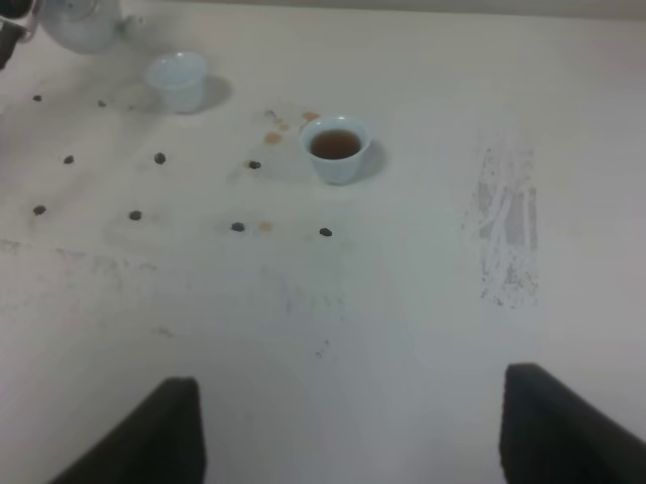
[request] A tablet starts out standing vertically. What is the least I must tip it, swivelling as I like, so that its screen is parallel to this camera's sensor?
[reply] 48°
